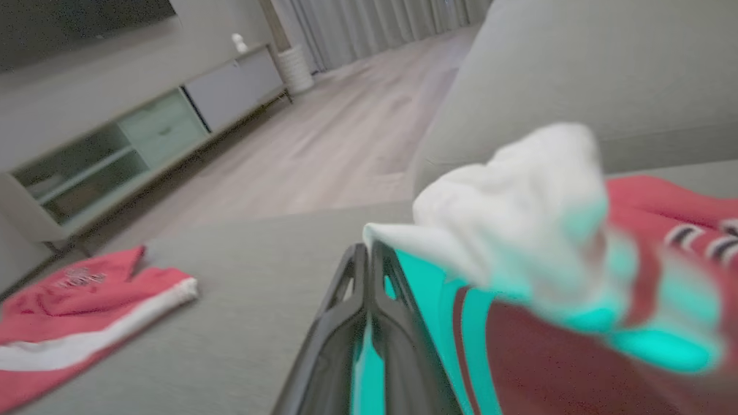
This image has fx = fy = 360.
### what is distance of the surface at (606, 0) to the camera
Somewhere near 74cm.

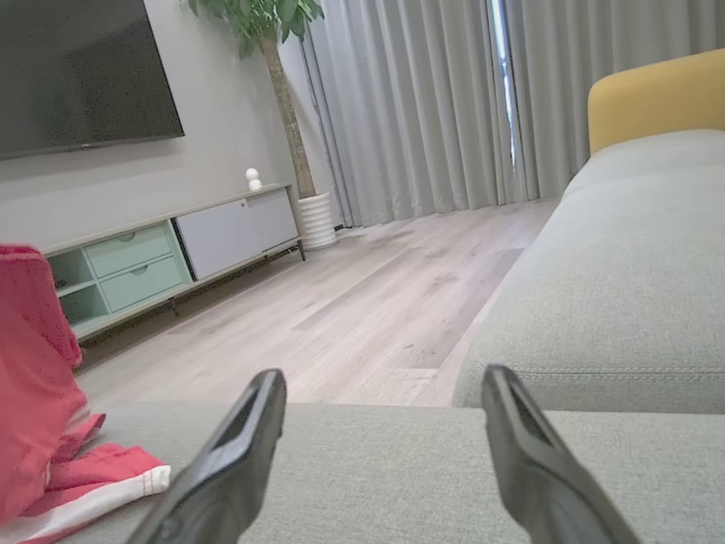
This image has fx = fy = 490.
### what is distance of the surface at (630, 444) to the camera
Somewhere near 27cm.

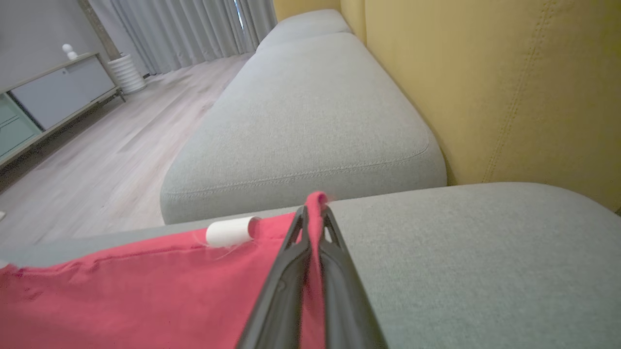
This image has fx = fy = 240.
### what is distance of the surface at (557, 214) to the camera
Somewhere near 23cm.

